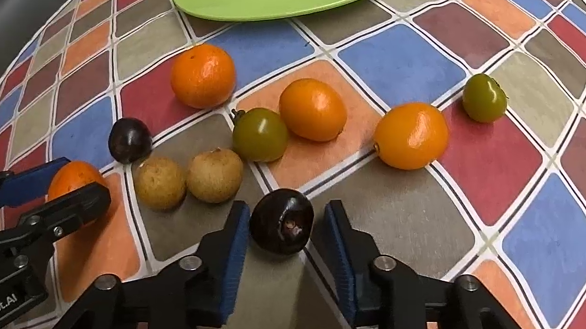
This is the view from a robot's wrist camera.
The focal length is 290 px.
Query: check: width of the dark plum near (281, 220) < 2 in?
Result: yes
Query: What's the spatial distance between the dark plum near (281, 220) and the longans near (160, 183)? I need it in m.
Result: It comes to 0.060 m.
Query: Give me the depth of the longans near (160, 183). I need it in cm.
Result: 12.6 cm or so.
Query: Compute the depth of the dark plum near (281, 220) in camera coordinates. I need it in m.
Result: Looks like 0.112 m.
